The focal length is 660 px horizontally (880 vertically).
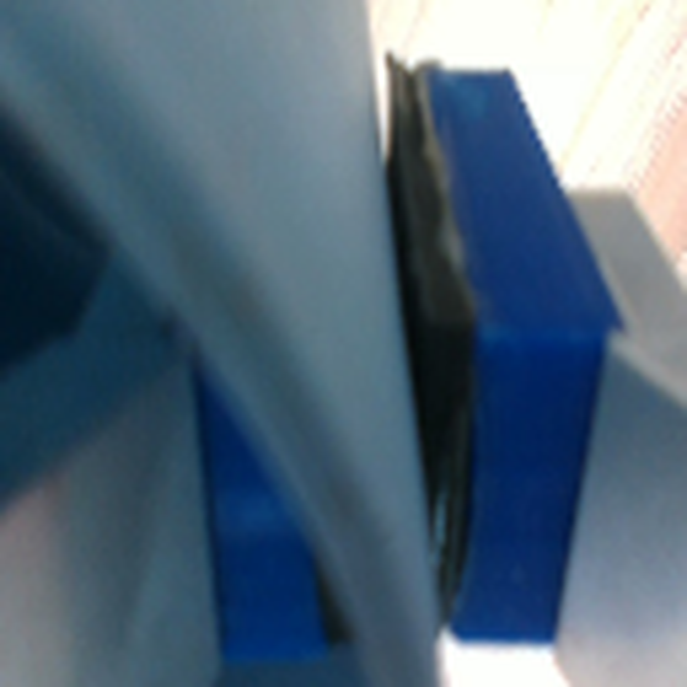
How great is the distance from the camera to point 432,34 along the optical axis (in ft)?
0.830

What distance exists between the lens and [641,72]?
0.875ft

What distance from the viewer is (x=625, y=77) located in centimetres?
26.7

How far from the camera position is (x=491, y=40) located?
0.256 m

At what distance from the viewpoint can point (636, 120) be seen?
0.895 ft

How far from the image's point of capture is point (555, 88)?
0.265 meters

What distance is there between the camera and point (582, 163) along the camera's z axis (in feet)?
0.906

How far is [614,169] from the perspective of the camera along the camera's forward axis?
27.8 centimetres
